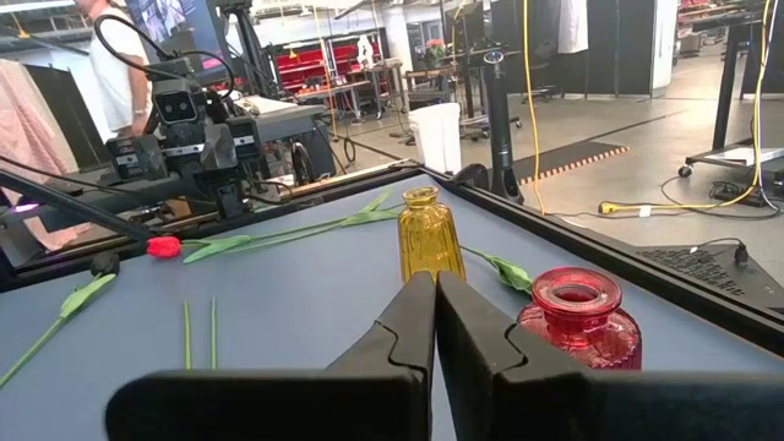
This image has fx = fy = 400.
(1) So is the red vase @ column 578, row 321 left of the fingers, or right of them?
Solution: Pretty sure it's right.
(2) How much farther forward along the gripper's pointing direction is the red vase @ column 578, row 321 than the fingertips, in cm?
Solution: I'd say 4.7 centimetres.
